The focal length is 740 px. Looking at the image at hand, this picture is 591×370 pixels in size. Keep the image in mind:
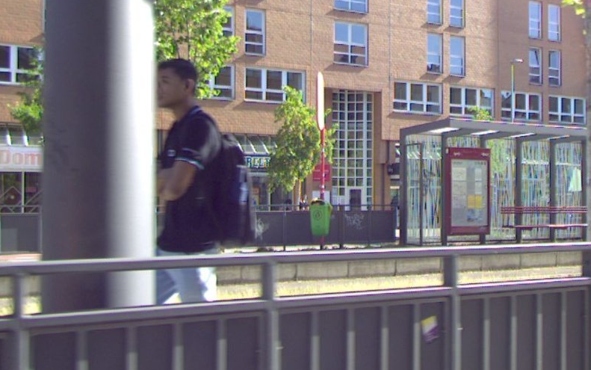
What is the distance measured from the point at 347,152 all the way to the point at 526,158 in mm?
21940

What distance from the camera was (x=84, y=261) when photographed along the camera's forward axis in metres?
2.17

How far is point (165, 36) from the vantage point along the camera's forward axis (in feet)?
47.0

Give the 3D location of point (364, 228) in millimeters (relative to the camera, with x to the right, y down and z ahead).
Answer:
(1616, 968, 17005)

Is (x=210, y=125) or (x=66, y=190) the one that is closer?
(x=66, y=190)

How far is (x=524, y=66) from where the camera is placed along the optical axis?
147ft

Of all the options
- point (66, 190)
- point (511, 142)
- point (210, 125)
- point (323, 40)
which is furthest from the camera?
point (323, 40)

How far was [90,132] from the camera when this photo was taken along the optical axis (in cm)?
219

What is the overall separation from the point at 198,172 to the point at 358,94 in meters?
39.9

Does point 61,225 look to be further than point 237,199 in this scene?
No

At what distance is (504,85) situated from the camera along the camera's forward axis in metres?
44.2

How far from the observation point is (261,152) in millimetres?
3404

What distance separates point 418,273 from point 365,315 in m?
3.80

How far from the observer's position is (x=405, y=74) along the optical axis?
40933 millimetres

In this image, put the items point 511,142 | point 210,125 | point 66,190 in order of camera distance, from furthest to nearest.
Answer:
point 511,142
point 210,125
point 66,190

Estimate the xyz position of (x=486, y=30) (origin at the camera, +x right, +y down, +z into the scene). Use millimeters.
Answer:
(11418, -8869, 43314)

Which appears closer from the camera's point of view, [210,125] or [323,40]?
[210,125]

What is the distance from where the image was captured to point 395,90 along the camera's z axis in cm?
4422

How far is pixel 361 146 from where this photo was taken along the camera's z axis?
4060 cm

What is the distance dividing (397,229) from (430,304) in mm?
8180

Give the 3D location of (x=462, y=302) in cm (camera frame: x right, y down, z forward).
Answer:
(216, 145, 938)

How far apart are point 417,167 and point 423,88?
25.9m

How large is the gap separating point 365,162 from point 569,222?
2148 centimetres
